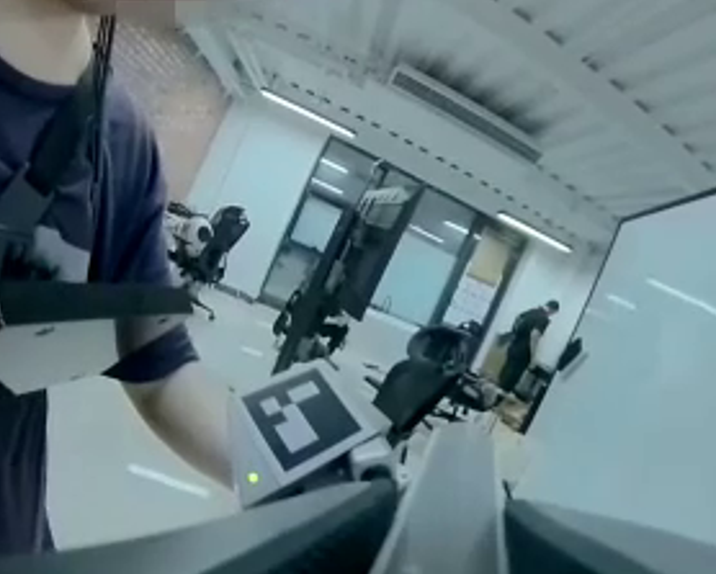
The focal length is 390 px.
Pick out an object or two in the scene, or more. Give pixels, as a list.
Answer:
- pale bar (441, 544)

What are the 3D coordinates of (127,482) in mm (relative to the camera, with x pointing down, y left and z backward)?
(917, 1149, -1708)

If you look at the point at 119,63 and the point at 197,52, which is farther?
the point at 197,52

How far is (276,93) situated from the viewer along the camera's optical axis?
4.403 metres

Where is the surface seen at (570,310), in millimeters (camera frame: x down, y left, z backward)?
(309, -2811, -4655)

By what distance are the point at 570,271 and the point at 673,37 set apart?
3.758 meters

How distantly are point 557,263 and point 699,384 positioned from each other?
15.683ft

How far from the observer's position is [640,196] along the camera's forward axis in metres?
3.108

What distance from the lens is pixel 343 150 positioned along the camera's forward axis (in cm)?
491.5

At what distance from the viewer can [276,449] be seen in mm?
199

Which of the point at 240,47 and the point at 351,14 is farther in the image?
the point at 240,47

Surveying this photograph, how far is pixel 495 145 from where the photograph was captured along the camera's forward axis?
9.794 ft

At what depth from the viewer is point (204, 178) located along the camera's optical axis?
16.058 ft

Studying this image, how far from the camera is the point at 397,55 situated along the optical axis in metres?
3.009

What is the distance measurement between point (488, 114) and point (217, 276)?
2.980 m

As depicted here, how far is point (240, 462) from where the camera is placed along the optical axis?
196 mm

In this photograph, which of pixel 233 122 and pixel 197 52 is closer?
pixel 197 52

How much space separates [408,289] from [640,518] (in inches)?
175.34
